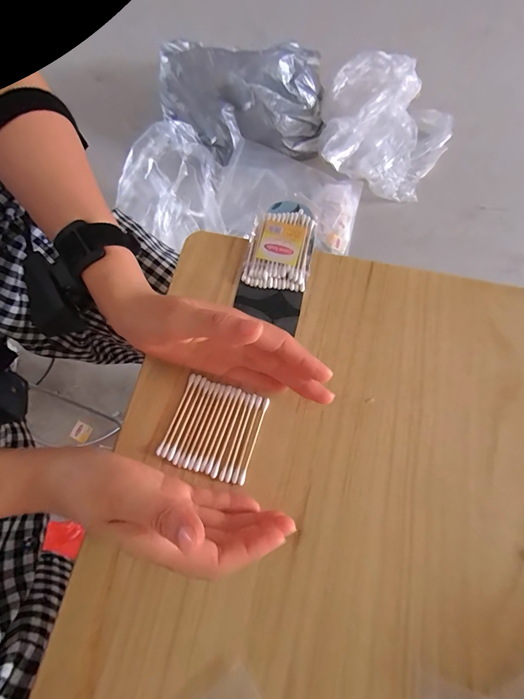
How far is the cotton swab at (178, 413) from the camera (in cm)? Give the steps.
Edge pixels: (196, 375), (159, 456)
Actual size ≈ 7.2 cm
Size in the image = sqrt((196 - 159)^2 + (456 - 375)^2) = 89 px
Focal length ≈ 340 px
Distance = focal length * actual size / size in the image = 340 * 7.2 / 89 = 27.5 cm
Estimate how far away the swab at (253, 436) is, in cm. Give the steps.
Edge pixels: (263, 398), (236, 484)
Actual size ≈ 7.0 cm
Size in the image = sqrt((263 - 236)^2 + (484 - 398)^2) = 90 px
Distance = focal length * actual size / size in the image = 340 * 7.0 / 90 = 26.4 cm
